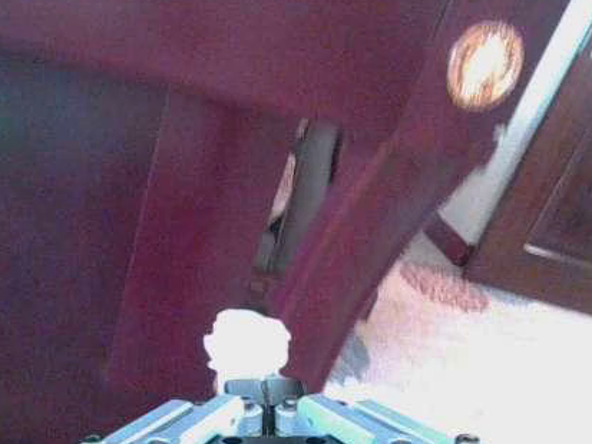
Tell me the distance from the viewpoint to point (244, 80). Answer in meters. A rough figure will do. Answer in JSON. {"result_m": 0.31}
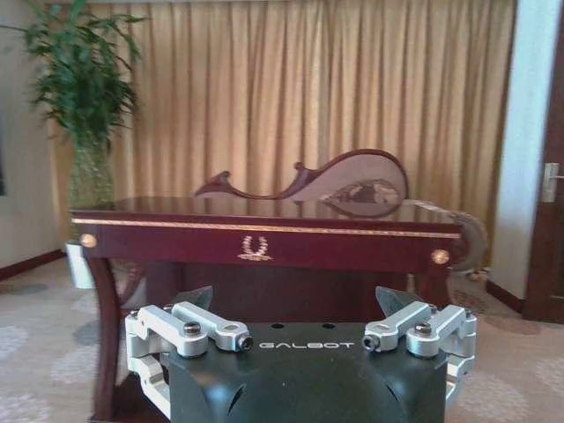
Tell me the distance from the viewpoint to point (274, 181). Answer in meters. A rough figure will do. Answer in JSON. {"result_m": 3.16}
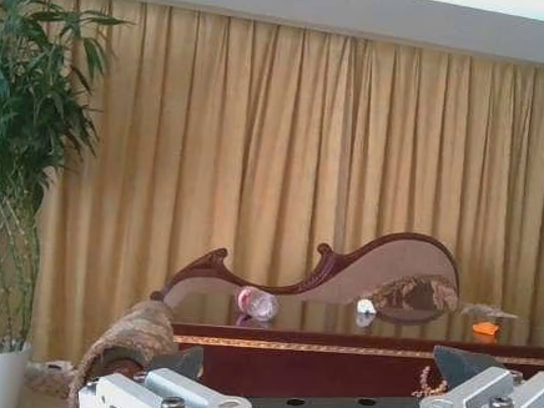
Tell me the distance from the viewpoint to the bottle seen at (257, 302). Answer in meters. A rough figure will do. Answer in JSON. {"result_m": 1.11}
